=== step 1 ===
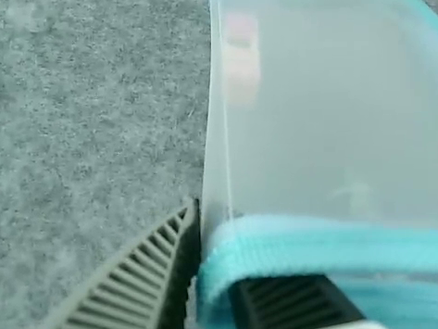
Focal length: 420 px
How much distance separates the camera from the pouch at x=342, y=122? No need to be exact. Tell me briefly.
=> Approximately 20 centimeters.
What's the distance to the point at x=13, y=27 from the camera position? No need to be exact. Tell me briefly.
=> That's 23 centimeters.
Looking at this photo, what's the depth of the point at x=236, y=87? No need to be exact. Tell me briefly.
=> 21 centimeters from the camera.
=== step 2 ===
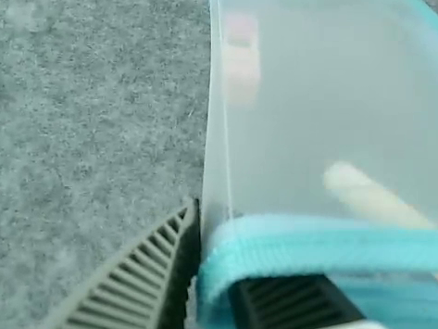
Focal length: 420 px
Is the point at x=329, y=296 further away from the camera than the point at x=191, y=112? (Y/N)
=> N
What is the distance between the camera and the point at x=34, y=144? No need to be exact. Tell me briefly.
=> Roughly 21 centimeters.
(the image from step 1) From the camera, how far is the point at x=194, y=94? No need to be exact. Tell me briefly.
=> Its depth is about 22 centimeters.
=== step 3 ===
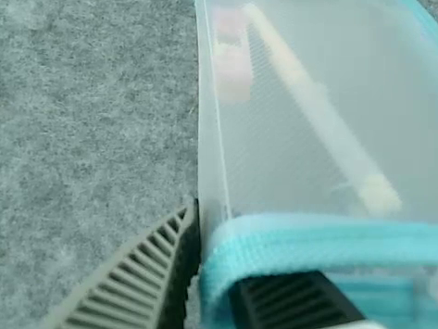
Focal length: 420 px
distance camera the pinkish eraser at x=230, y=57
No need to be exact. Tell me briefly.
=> Approximately 22 centimeters.
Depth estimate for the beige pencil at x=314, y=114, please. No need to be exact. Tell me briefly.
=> Roughly 20 centimeters from the viewpoint.
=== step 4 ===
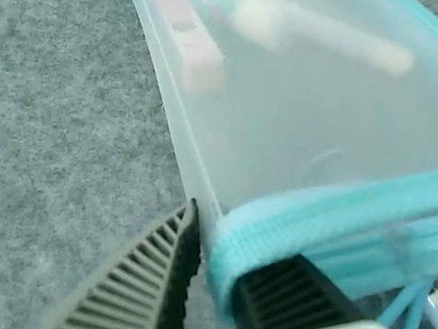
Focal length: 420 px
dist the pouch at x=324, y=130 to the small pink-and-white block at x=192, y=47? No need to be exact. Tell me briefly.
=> 8 centimeters or so.
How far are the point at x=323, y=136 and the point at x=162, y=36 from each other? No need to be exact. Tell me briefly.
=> approx 9 centimeters
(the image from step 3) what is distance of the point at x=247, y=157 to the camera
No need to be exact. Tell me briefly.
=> The camera is 19 centimeters from the point at x=247, y=157.
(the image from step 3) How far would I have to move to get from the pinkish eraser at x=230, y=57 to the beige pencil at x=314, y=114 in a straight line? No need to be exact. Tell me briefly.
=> I'd say 5 centimeters.
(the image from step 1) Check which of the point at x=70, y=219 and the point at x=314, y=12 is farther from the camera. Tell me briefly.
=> The point at x=314, y=12, it's more distant.
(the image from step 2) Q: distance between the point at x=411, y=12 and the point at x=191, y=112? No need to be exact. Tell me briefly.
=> That's roughly 14 centimeters.
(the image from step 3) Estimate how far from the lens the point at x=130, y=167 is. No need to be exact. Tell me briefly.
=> 20 centimeters, roughly.
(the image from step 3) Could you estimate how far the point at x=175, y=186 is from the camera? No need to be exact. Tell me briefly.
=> Estimated at 20 centimeters.
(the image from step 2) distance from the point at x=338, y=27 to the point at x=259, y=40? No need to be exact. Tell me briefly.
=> Around 5 centimeters, point to point.
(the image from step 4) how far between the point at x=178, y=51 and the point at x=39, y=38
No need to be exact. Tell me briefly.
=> Estimated: 8 centimeters.
